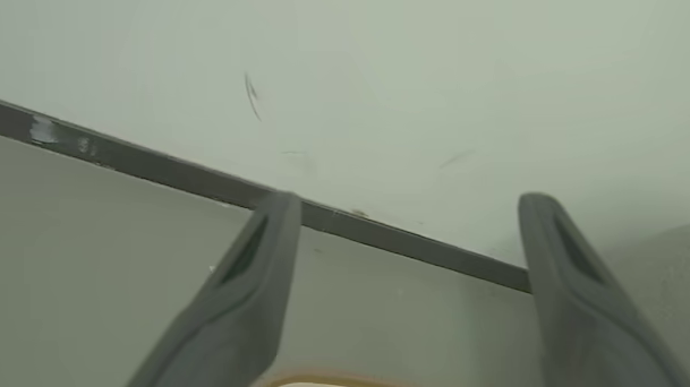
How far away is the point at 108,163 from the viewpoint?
2.292ft

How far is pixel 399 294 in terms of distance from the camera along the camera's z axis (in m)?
0.763

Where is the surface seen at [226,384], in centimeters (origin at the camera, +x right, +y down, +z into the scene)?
(-1.5, 2.5, 7.8)

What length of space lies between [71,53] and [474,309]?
60.1 cm

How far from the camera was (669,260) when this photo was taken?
0.577 m

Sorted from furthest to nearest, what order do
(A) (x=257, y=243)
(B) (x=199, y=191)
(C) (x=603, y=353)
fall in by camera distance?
1. (B) (x=199, y=191)
2. (A) (x=257, y=243)
3. (C) (x=603, y=353)

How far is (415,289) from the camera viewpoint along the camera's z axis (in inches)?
30.80

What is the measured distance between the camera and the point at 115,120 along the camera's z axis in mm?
664

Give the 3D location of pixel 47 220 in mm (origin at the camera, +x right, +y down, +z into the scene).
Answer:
(-312, 27, 629)

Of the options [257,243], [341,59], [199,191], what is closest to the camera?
[257,243]

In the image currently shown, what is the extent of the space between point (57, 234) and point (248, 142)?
219 millimetres

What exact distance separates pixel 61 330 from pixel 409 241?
16.79 inches

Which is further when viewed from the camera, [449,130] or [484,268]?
[484,268]

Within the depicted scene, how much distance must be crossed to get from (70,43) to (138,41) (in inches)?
2.73

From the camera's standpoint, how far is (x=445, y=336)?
75.0 centimetres

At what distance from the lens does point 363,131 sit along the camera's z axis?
66.1cm

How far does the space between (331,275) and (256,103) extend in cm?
24.5

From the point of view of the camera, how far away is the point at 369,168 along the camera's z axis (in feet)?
2.306

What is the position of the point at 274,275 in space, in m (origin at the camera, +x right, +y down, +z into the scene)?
(-0.011, 0.013, 0.094)

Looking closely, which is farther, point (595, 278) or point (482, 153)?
point (482, 153)

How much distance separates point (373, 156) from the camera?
68.9cm

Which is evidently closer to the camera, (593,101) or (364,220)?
(593,101)

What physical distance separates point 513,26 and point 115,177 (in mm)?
496
